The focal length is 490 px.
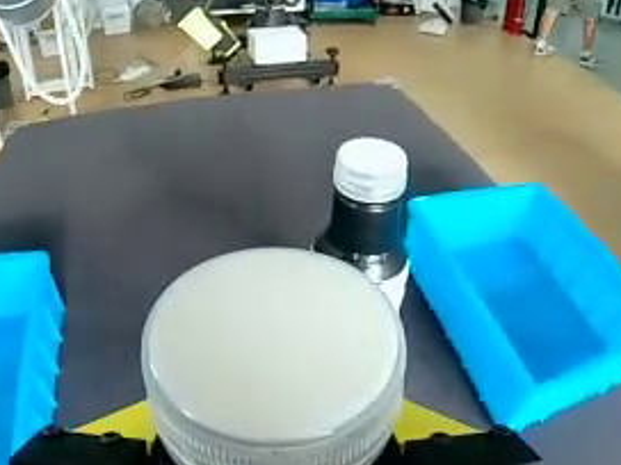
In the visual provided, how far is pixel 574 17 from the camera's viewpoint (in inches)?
136.23

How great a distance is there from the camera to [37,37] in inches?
113.79

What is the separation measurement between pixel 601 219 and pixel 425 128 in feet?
5.297

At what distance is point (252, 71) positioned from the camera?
251.0 centimetres

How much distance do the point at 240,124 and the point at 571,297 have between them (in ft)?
1.666

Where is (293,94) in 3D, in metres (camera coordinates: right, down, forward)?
(-0.028, -0.235, 0.798)

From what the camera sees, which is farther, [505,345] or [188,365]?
[505,345]

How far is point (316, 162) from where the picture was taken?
0.629 metres

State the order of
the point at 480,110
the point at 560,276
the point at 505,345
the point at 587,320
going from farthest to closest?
the point at 480,110, the point at 560,276, the point at 587,320, the point at 505,345

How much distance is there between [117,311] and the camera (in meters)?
0.416

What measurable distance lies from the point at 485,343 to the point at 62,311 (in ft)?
1.195

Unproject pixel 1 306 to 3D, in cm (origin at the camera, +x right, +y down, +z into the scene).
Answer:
(-28.6, 7.1, 37.9)

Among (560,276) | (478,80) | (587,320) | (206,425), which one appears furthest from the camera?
(478,80)

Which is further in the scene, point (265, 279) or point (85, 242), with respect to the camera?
point (85, 242)

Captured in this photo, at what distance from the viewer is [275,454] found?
6.6 cm

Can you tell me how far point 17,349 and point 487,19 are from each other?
16.470 ft

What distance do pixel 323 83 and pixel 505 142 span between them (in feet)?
3.601

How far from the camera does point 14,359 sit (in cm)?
35.5

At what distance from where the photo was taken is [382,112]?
75.9cm

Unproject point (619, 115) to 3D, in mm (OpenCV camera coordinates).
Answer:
(2164, -806, 2801)

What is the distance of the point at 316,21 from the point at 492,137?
6.981 ft

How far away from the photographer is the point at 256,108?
2.463ft

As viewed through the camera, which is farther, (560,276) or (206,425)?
(560,276)
